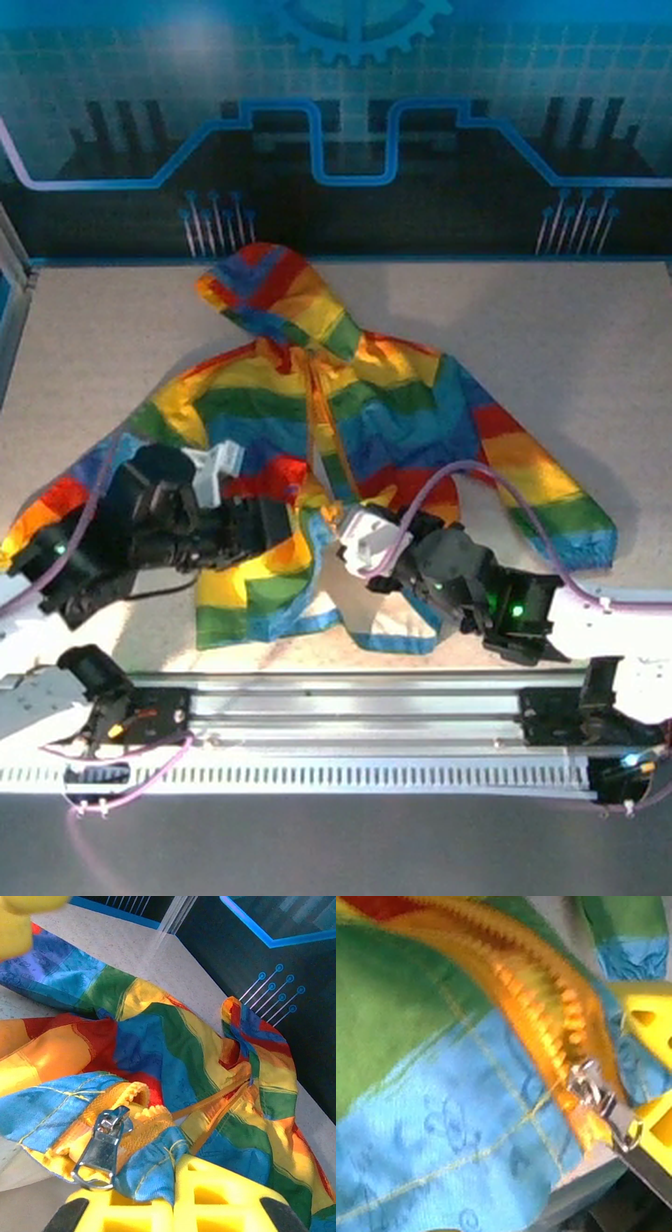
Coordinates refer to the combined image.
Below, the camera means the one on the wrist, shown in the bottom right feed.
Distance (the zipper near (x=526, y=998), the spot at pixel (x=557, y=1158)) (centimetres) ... 4
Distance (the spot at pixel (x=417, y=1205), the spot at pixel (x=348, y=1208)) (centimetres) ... 3
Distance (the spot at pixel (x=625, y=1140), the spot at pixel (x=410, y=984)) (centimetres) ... 7
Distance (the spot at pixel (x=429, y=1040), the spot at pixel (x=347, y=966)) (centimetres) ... 3
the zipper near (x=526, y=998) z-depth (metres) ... 0.14
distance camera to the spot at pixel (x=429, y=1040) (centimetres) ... 14
